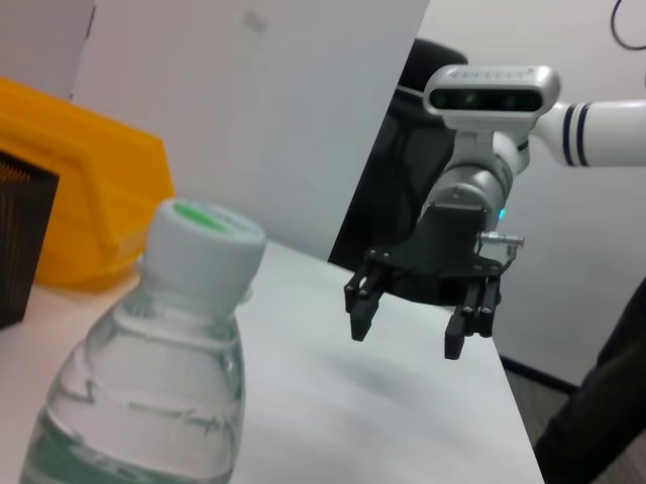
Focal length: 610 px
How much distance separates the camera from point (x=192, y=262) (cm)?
roughly 15.5 centimeters

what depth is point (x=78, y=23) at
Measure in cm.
roughly 78.6 centimeters

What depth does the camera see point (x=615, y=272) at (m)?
roughly 2.682 meters

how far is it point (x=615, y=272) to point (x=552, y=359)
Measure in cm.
roughly 47.9 centimeters

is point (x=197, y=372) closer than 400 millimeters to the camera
yes

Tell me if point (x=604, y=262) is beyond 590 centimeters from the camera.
no

